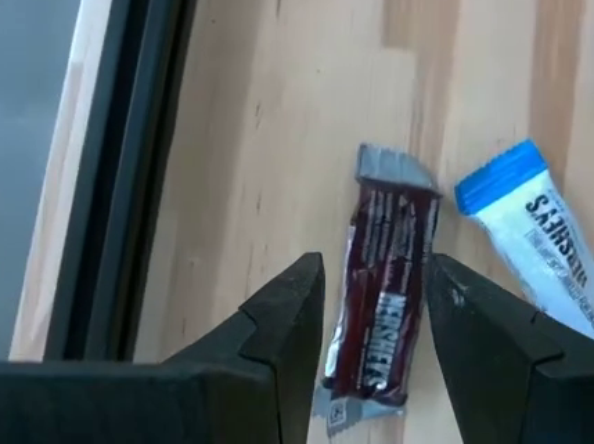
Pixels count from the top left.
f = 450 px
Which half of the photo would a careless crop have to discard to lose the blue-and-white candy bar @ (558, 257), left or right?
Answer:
right
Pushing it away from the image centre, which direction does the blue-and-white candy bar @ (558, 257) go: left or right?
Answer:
right
